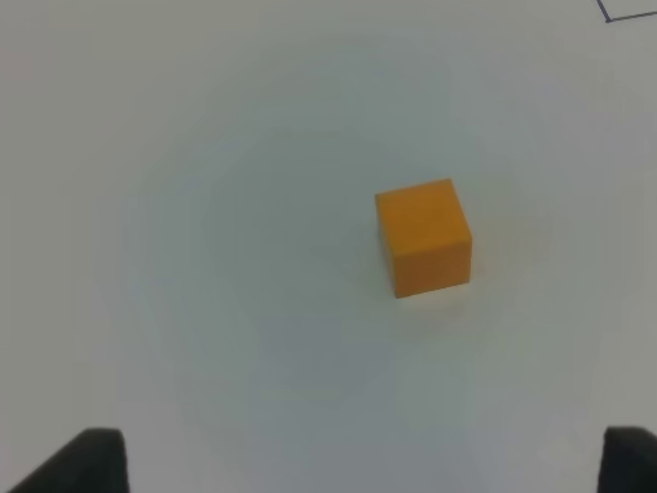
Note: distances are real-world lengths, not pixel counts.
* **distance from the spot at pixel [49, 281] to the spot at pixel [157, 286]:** 60 mm.
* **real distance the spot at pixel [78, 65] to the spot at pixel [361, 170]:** 214 mm.
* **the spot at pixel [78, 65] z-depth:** 527 mm.
